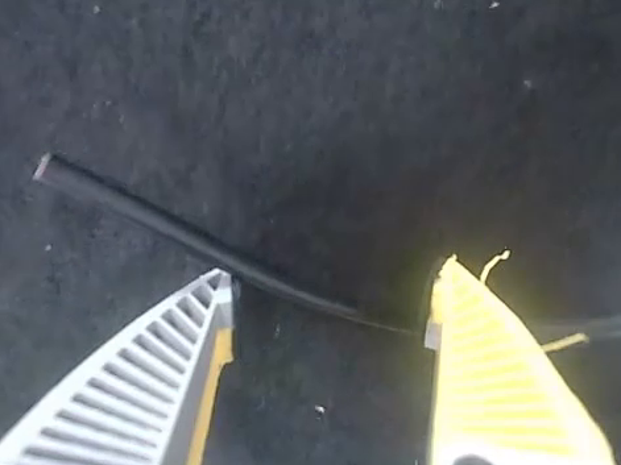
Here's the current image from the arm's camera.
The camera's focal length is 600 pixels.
**Let me know the depth of the spot at pixel [237, 340]. Use inches. Round it. Return JSON.**
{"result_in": 5}

**Let me know the depth of the spot at pixel [418, 186]. Use inches. Round it. Return JSON.**
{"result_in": 5}

**Let me know the depth of the spot at pixel [571, 133]. Use inches. Round it. Return JSON.**
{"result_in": 5}

**Let me know the depth of the spot at pixel [243, 407]. Use inches. Round it. Return JSON.**
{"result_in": 6}

**Let me know the depth of the spot at pixel [559, 179]. Use inches. Round it. Return JSON.**
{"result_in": 5}

**Let me know the depth of the spot at pixel [343, 52]. Use inches. Round it. Return JSON.**
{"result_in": 5}

**please estimate depth for the spot at pixel [313, 187]
Use inches. Round it. Return JSON.**
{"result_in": 5}

**Between the spot at pixel [343, 52] and the spot at pixel [237, 340], how far is it, in inches? Round it. Return JSON.**
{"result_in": 3}

